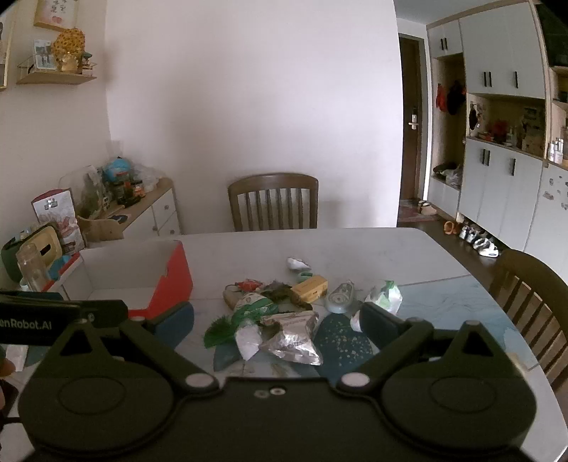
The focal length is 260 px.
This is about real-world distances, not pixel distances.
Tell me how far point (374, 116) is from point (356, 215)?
1.846 ft

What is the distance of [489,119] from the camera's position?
1776mm

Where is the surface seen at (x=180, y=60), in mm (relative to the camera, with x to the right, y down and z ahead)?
(-488, -906, 1022)

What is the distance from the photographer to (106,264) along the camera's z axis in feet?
1.629

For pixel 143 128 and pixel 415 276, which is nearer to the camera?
pixel 415 276

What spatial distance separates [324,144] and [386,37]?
0.719 m

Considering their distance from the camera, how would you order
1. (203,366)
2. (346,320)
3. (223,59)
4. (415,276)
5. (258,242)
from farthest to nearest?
(223,59)
(258,242)
(415,276)
(346,320)
(203,366)

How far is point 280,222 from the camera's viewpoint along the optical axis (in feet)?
4.505

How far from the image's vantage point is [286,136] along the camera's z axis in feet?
4.076

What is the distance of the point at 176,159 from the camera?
4.137 ft

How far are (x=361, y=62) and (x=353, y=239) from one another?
3.302 feet

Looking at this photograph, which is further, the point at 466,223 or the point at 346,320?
the point at 466,223

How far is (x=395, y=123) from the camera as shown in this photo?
1214 mm

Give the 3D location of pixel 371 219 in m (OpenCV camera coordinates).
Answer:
(0.538, -0.133, 1.459)

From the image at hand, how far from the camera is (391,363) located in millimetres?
62

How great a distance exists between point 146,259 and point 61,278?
19.9 cm

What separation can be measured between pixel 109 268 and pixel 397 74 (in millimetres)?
1499

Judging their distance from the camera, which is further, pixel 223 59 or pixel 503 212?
pixel 503 212

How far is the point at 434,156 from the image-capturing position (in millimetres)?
2616

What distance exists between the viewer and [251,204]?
1.323 metres

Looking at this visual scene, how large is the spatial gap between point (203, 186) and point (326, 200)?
65.8cm

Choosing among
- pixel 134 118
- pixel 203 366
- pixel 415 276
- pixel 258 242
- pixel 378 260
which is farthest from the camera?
pixel 134 118

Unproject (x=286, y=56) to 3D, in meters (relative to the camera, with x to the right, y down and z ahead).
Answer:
(0.039, -0.899, 1.052)
